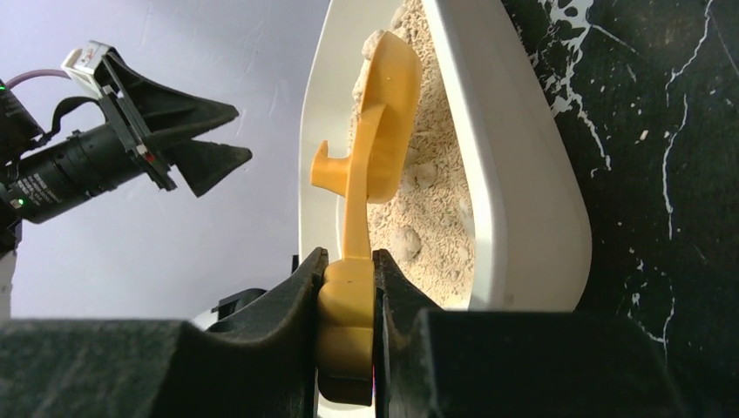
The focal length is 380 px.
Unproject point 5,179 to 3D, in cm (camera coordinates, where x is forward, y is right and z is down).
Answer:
(31.9, -31.1, -2.8)

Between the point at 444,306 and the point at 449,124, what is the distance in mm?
131

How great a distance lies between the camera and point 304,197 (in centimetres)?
43.3

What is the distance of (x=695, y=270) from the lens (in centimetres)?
13.2

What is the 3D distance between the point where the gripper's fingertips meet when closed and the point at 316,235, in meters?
0.272

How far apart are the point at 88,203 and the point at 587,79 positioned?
0.787 m

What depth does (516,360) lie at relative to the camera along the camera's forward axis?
1.23 inches

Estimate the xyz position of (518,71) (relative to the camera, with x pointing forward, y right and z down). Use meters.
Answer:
(0.188, 0.074, -0.071)

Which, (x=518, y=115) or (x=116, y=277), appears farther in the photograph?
(x=116, y=277)

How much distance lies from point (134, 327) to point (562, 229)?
0.500 feet

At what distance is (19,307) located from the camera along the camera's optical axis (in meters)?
0.653

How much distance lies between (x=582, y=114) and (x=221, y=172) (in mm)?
363

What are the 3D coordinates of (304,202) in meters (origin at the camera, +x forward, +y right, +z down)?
(0.429, -0.074, -0.012)

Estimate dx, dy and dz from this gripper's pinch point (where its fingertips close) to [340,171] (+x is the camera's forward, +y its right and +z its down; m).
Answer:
(0.040, -0.007, -0.038)

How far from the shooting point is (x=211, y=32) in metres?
0.721

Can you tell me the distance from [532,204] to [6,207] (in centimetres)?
42.0

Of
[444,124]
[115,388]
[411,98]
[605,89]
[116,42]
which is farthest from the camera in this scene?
[116,42]

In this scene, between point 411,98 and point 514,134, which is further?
point 411,98

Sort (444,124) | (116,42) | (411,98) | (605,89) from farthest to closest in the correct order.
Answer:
(116,42) > (444,124) > (411,98) > (605,89)

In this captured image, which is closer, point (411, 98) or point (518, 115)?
point (518, 115)

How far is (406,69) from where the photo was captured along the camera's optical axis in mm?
215

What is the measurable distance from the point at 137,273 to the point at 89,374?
80.9 centimetres

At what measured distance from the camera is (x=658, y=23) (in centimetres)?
15.2

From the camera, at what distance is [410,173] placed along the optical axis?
316mm

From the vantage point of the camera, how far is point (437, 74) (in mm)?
288

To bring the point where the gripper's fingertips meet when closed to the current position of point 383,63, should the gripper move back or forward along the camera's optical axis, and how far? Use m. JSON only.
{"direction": "forward", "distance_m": 0.061}

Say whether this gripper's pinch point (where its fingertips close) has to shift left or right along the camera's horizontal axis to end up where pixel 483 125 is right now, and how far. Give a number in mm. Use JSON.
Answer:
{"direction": "right", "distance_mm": 48}
